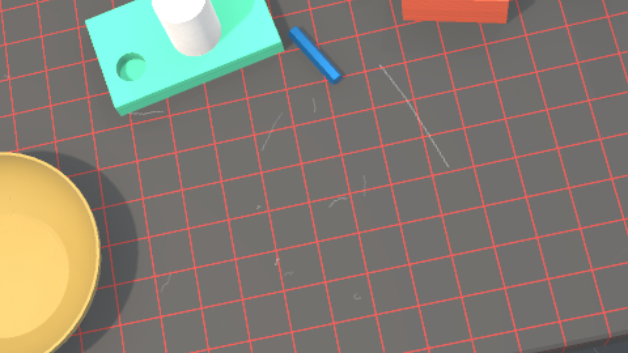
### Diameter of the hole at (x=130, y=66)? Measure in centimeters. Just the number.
1.8

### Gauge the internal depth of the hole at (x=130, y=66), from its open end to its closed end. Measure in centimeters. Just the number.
1.0

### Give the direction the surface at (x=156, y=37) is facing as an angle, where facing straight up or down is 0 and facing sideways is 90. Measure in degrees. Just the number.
0

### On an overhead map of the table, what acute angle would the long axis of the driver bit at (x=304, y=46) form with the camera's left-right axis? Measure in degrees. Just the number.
51

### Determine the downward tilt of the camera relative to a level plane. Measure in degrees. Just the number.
71

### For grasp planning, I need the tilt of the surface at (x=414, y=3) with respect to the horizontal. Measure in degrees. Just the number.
88

